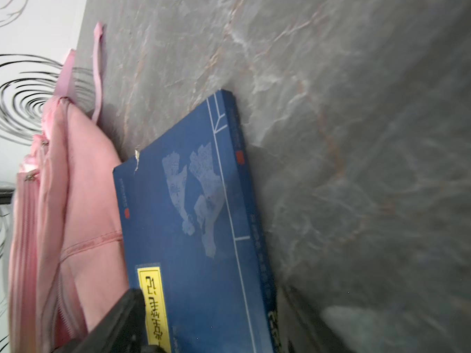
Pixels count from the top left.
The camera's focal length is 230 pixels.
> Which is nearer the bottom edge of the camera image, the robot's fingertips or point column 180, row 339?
point column 180, row 339
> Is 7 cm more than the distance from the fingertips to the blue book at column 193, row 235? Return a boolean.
true
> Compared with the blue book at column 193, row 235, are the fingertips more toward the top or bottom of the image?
bottom
